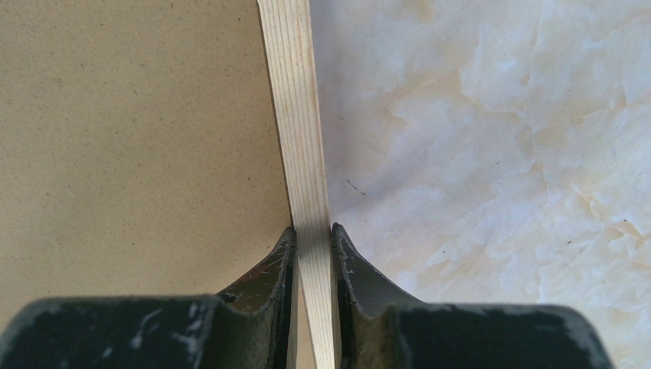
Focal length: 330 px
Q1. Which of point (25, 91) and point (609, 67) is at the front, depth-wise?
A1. point (25, 91)

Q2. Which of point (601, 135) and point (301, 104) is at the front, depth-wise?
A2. point (301, 104)

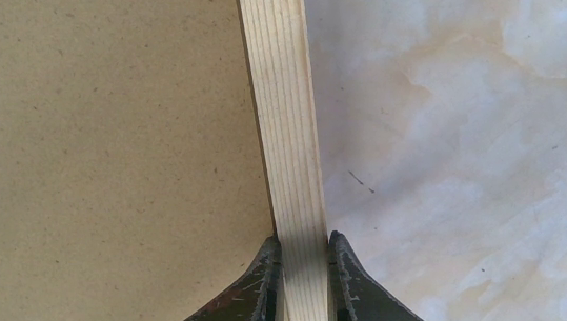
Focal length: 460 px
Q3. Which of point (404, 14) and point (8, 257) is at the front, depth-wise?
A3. point (404, 14)

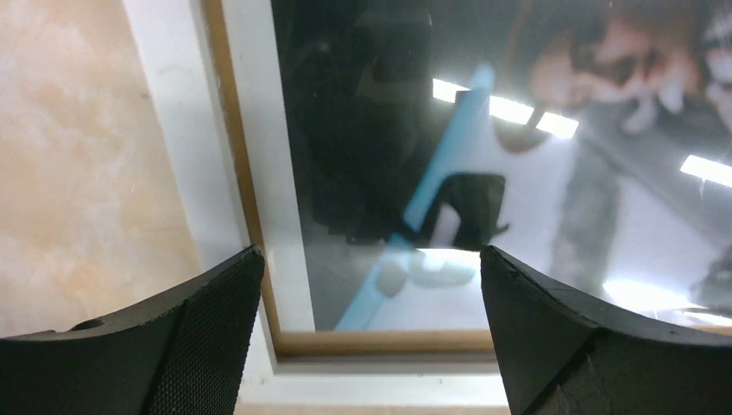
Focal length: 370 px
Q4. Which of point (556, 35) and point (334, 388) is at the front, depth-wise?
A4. point (556, 35)

